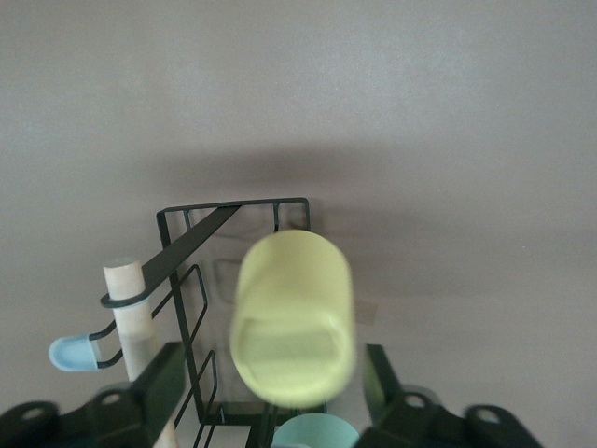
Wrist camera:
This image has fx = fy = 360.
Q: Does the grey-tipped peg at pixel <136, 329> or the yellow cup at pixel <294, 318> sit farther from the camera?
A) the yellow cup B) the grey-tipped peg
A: A)
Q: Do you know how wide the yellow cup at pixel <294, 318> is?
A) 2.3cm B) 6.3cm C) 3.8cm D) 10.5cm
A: B)
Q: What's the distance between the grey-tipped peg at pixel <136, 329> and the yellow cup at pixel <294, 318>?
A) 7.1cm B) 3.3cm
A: A)
